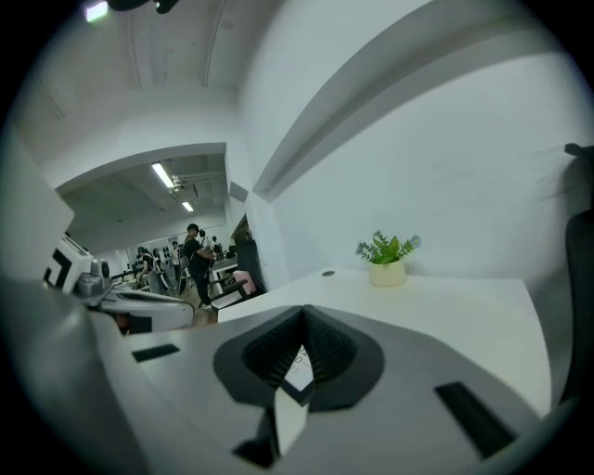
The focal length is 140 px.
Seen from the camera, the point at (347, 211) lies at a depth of 24.7 inches.
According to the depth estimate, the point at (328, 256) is 31.7 inches from the camera.
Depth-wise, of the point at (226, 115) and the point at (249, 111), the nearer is the point at (249, 111).
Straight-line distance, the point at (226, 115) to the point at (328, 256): 80.8 inches.
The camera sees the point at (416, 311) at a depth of 9.6 inches.
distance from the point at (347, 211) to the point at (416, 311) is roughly 18.9 inches
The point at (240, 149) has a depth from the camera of 52.6 inches.
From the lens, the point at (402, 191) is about 15.8 inches away.
